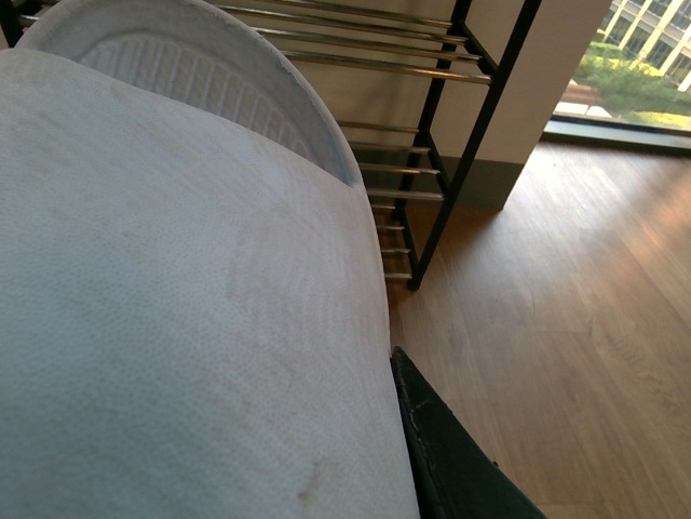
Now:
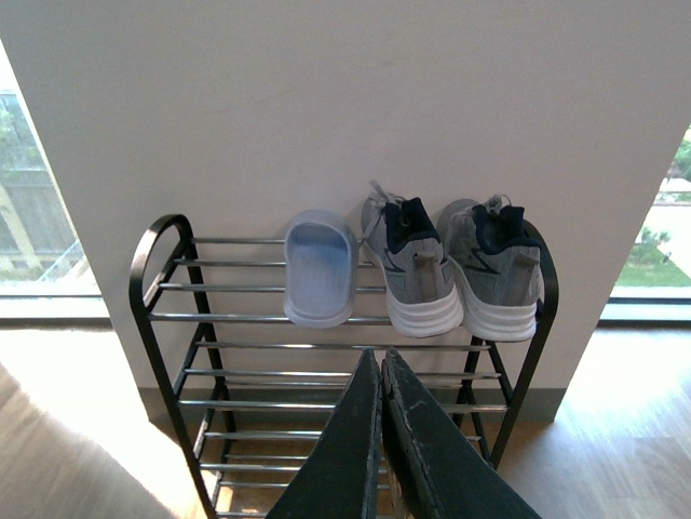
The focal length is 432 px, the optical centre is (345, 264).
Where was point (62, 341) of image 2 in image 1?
out of view
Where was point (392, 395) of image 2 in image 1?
on the gripper
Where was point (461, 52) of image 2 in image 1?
out of view
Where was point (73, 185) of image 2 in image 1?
out of view
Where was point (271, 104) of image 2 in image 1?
out of view
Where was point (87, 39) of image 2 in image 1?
out of view
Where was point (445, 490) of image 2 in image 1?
on the gripper
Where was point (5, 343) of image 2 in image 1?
out of view
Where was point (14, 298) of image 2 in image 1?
out of view
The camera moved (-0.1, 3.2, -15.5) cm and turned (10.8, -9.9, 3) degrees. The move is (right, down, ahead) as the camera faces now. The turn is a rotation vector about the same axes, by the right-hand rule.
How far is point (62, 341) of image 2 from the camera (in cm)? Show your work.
In image 1: out of view, so can't triangulate
Estimated depth ≈ 119.9 cm
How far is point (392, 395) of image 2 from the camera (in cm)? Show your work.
In image 1: it moves with the camera, so can't triangulate
Estimated depth ≈ 8.2 cm
